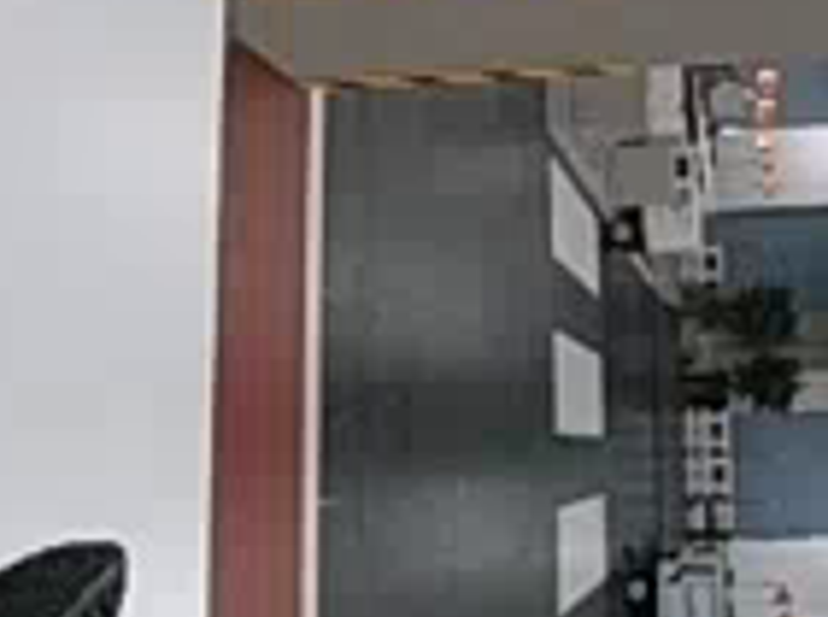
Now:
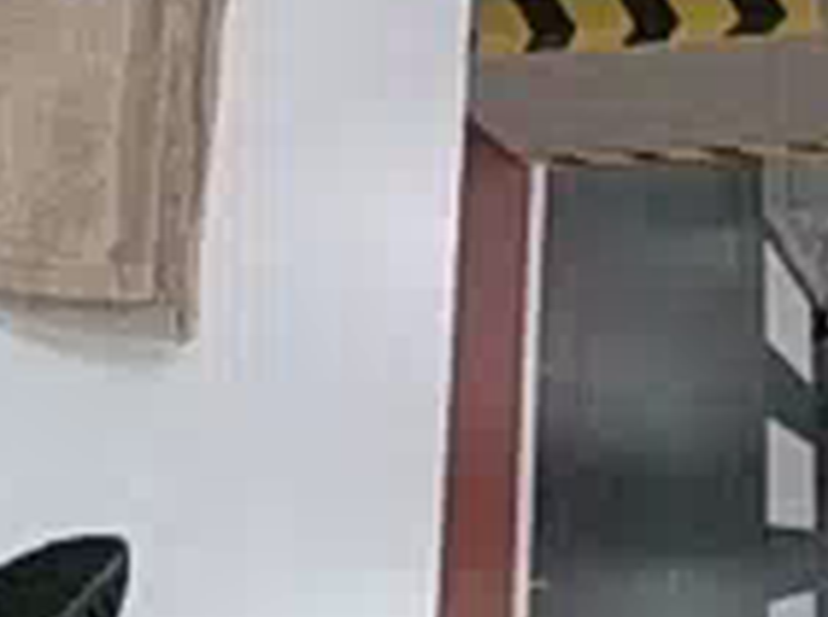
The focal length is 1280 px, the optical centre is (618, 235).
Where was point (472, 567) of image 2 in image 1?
[259, 490]
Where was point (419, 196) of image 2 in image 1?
[177, 168]
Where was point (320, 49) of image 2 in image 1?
[76, 45]
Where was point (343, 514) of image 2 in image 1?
[114, 456]
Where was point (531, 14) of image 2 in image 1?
out of view
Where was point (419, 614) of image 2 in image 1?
[189, 539]
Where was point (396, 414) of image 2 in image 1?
[161, 365]
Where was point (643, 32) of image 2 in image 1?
out of view
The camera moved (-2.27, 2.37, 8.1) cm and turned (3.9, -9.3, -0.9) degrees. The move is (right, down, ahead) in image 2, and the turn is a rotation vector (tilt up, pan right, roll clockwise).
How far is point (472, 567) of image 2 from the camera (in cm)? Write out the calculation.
Match in image 1: (259, 490)
Lens distortion: small
Corrected for the turn = (259, 490) rotated by (-3.9, 9.3, 0.9) degrees = (467, 568)
Parallax in x = 467 - 472 = -5 px, too small to triangulate
Depth by eye ≈ 276.7 cm
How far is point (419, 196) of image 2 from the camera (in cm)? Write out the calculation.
Match in image 1: (177, 168)
Lens distortion: small
Corrected for the turn = (177, 168) rotated by (-3.9, 9.3, 0.9) degrees = (400, 251)
Parallax in y = 251 - 196 = 55 px
Pixels from centre = 251 - 235 = 16 px
Depth = (focal length * move down - pixels from centre * move ahead) / parallax = (1280 * 2.37 - 16 * 8.1) / 55 = (3033.6 - 129.6) / 55 = 2904 / 55 = 52.8 cm
